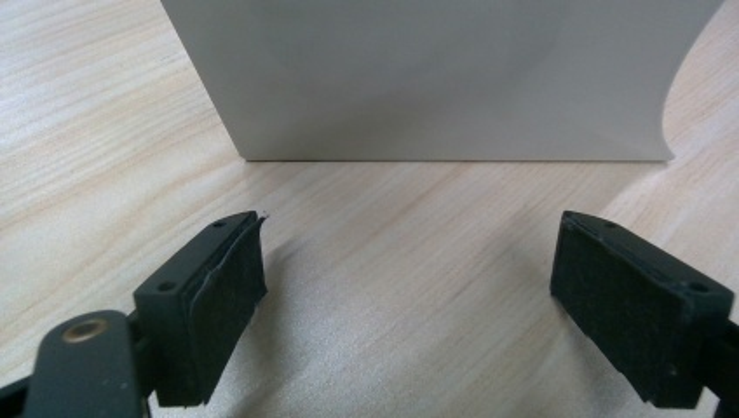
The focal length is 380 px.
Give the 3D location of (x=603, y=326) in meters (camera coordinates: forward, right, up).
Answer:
(0.078, 0.049, -0.024)

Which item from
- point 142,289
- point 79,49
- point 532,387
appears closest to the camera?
point 142,289

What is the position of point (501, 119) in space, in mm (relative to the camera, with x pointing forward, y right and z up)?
(114, 40, 27)

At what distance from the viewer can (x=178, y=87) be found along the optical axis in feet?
0.485

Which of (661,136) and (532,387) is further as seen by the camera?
(661,136)

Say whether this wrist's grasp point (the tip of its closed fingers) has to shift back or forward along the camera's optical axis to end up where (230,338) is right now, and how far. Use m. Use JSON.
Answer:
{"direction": "back", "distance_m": 0.038}

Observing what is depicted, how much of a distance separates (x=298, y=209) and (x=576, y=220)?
0.259 ft

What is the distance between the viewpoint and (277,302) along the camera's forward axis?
108 mm

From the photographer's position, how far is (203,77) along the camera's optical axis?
10.2 centimetres

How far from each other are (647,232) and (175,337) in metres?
0.133

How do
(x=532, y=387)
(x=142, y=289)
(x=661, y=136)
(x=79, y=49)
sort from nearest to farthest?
(x=142, y=289), (x=532, y=387), (x=661, y=136), (x=79, y=49)

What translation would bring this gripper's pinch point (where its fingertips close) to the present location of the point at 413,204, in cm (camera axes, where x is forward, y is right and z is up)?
(1.0, 0.5, 0.9)

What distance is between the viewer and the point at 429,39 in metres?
0.093

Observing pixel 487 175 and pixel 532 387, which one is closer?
pixel 532 387

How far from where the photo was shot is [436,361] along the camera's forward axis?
0.101 m

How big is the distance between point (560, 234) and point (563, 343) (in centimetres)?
3.4

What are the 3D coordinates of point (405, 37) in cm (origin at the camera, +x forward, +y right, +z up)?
(9.3, 0.9, 4.2)

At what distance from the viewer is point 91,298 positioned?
0.355 ft

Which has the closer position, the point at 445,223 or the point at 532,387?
the point at 532,387

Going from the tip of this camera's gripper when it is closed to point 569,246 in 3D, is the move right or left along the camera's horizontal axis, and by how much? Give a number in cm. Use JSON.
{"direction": "right", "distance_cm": 3.6}

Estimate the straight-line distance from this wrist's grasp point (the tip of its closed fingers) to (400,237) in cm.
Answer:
0.5

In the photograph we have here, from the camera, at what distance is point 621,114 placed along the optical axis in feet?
0.368

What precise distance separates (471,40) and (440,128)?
0.097ft

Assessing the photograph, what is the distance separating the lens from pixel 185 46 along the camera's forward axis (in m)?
0.095

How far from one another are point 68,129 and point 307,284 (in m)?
0.109

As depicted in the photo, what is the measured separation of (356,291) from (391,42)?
6.8 centimetres

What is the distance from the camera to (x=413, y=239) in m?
0.118
